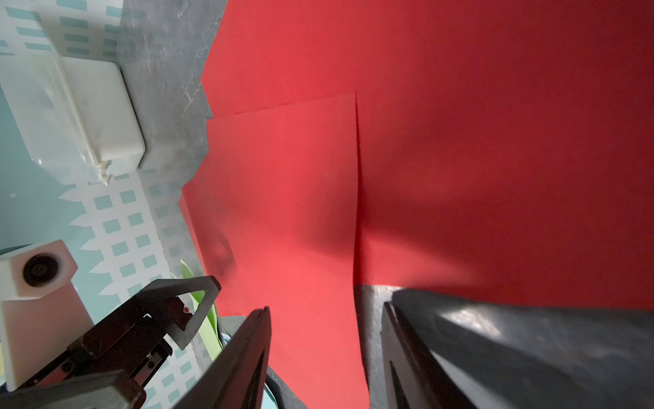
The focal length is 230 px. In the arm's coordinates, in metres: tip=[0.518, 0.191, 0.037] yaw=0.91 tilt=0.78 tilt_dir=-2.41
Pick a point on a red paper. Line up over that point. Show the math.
Red paper: at (269, 202)
Going straight down, the gripper lands at: (356, 298)
Error right in the picture ~ -0.068 m
Error up in the picture ~ 0.029 m
Picture right, in the arm's axes = (cos(yaw), sin(yaw)) = (cos(0.91), sin(0.91)) = (0.614, 0.790)
Picture up, in the arm's axes = (-sin(yaw), cos(yaw)) = (-0.790, 0.614)
Move = error right * picture right + error up * picture up = -0.068 * (0.614, 0.790) + 0.029 * (-0.790, 0.614) = (-0.065, -0.036) m
Target = tip + move = (0.518, 0.191) + (-0.065, -0.036) = (0.453, 0.155) m
Length of the move = sqrt((-0.065)**2 + (-0.036)**2) = 0.074 m
Lined up before the move (within 0.02 m)? 0.074 >= 0.02, so no
